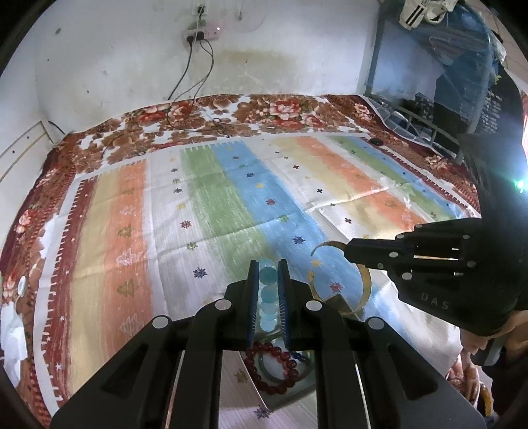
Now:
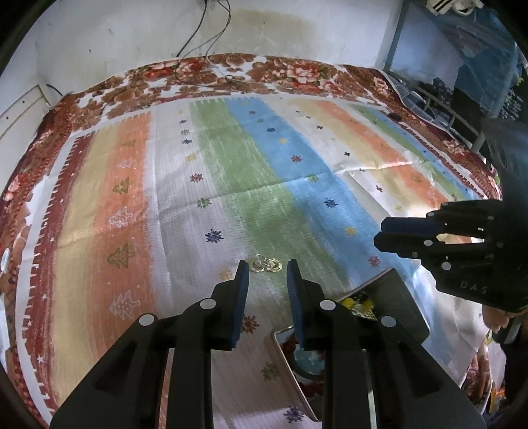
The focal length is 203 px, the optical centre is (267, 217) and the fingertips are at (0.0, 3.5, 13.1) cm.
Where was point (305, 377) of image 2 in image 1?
[272, 381]
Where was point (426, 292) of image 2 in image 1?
[390, 311]
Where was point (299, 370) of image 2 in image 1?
[267, 375]
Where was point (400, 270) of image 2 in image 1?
[361, 294]
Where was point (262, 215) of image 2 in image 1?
[239, 254]
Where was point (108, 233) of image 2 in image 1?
[117, 270]
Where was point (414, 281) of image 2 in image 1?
[376, 302]
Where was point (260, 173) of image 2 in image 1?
[238, 218]
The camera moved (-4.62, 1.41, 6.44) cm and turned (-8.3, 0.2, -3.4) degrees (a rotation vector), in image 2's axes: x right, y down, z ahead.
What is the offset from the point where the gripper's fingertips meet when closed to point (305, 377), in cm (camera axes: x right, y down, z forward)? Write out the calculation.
Same point in image 1: (272, 381)
Lens distortion: too large to triangulate
Estimated depth ~ 15.9 cm
Right of the camera ~ 3.9 cm
Down from the camera ~ 16.5 cm
Offset = (right, down, depth) - fingertips = (3.9, 16.5, 15.9) - (0.0, 3.5, 13.1) = (3.9, 13.0, 2.8) cm
Between the fingers? no
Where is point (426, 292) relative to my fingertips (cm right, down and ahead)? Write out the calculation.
Same point in image 1: (390, 311)
Lens distortion: too large to triangulate
Estimated depth ~ 22.0 cm
Right of the camera ~ 24.0 cm
Down from the camera ~ 11.3 cm
Offset = (right, down, depth) - fingertips = (24.0, 11.3, 22.0) - (0.0, 3.5, 13.1) = (24.0, 7.8, 8.9) cm
Between the fingers? no
